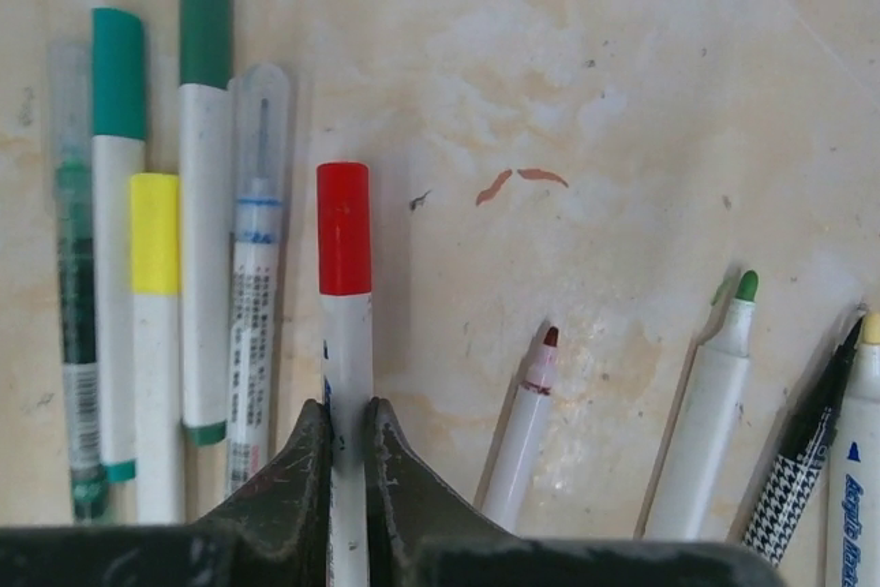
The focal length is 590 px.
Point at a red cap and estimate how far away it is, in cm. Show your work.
Pixel: (343, 176)
Edges: (344, 163), (344, 295)
Apparent span = 295 - 163 = 132 px
Physical span ≈ 3.0 cm
Depth = focal length · physical span / apparent span = 590 · 3.0 / 132 = 13.4 cm
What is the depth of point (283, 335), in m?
0.162
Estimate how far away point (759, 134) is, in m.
0.142
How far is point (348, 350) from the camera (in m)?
0.137
